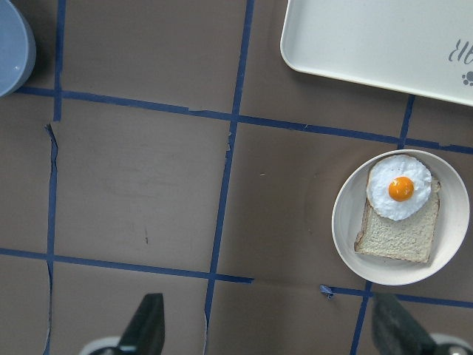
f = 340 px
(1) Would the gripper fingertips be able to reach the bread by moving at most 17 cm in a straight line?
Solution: No
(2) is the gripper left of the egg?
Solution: Yes
